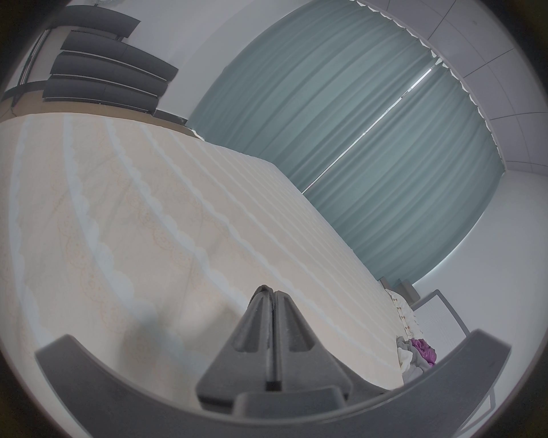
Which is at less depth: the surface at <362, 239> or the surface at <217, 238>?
The surface at <217, 238>, it seems.
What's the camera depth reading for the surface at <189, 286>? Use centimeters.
Around 11.5 cm.
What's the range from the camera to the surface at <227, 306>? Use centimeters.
12.8 cm, roughly.
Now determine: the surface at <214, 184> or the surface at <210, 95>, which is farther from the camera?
That would be the surface at <210, 95>.
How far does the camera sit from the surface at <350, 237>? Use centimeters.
The depth is 134.6 cm.
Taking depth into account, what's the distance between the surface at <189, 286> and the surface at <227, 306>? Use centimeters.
Looks like 4.2 cm.
